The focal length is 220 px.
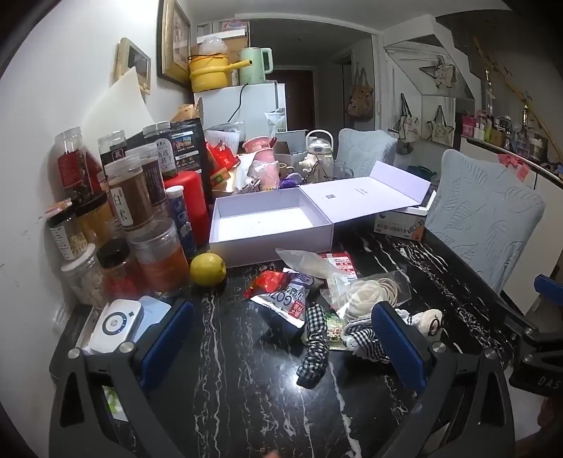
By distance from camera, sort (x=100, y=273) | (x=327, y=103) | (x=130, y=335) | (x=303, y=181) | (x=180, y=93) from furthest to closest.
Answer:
(x=327, y=103) → (x=180, y=93) → (x=303, y=181) → (x=100, y=273) → (x=130, y=335)

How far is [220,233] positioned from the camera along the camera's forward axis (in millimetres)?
487

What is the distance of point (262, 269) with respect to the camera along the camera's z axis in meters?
0.377

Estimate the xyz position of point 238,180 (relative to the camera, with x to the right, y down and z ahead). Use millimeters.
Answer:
(-121, -165, 594)

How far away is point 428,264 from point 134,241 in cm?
51.7

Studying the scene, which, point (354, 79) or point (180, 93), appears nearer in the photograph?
point (180, 93)

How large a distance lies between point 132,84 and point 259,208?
55.1 cm

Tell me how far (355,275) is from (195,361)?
0.887ft

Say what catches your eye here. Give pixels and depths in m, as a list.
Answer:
- lemon (208, 269): 0.317 m
- black-and-white checked cloth (314, 338): 0.218 m
- plush toy (431, 322): 0.178 m

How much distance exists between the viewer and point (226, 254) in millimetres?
368

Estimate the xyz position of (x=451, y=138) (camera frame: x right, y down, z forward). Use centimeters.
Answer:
(210.7, -122.1, 181.0)

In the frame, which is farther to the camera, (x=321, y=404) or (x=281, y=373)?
(x=281, y=373)

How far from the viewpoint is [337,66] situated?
8.318 ft

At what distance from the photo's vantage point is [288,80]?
319.5 cm

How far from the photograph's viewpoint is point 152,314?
0.824 feet

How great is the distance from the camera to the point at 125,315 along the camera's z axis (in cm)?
22.1

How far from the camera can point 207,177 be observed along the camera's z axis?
525 mm

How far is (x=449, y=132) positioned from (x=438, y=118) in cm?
22.8
